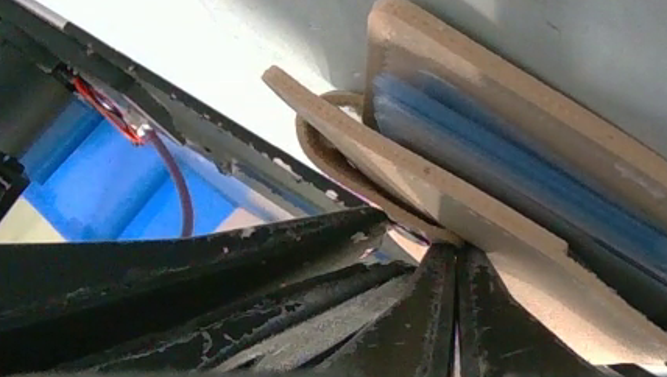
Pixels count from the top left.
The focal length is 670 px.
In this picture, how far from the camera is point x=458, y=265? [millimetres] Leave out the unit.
122

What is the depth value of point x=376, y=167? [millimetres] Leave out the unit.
120

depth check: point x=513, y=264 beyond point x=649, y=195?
Yes

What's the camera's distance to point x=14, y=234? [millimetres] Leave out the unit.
703

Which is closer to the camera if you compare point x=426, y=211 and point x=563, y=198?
point x=563, y=198

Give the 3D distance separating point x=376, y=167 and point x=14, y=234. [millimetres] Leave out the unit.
659

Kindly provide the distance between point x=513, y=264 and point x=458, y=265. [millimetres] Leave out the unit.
12

